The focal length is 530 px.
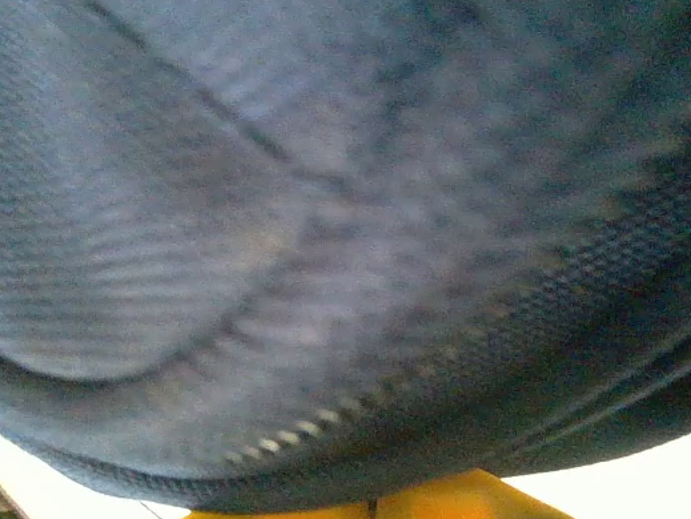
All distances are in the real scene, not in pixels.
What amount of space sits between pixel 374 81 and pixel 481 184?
19 millimetres

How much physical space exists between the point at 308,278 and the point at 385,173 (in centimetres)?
1.7

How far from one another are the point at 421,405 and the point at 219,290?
0.033 metres

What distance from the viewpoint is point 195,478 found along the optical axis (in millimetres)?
81

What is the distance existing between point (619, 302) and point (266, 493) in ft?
0.181

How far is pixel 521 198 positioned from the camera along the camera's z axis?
0.068m

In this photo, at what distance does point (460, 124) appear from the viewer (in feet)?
0.221

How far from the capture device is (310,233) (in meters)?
0.072

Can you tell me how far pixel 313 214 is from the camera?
2.83 inches

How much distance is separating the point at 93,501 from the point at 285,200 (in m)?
0.321

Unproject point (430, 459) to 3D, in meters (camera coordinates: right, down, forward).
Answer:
(0.013, 0.030, 0.076)

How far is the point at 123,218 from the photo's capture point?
80 mm

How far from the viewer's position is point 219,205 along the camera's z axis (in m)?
0.076

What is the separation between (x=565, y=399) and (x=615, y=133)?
0.123 feet

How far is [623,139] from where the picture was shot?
0.066 m

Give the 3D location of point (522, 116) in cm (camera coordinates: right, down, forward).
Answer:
(2.2, -1.8, 6.6)

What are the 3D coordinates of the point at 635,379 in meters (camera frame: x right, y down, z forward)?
(0.044, 0.018, 0.077)

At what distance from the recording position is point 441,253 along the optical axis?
0.226ft
